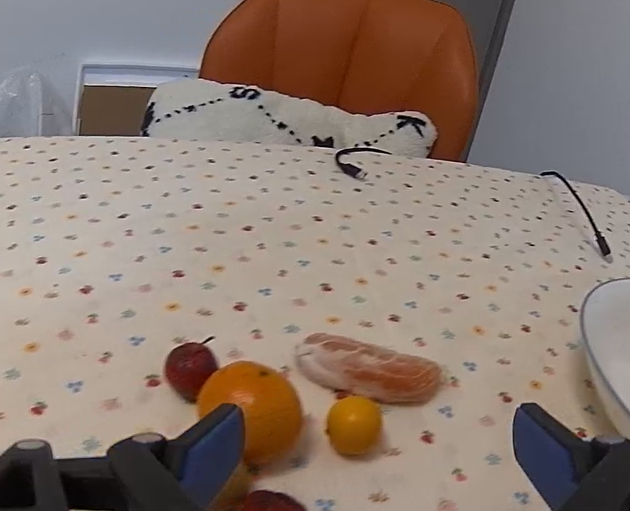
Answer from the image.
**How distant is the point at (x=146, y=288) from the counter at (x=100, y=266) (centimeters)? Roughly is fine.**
Approx. 4 cm

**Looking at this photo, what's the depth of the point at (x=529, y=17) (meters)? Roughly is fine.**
Approx. 1.52 m

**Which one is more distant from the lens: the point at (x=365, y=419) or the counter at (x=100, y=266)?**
The counter at (x=100, y=266)

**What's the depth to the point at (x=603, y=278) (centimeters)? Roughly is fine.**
Approx. 39 cm

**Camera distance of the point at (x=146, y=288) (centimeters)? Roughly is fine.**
Approx. 29 cm

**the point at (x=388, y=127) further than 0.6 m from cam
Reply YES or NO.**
YES

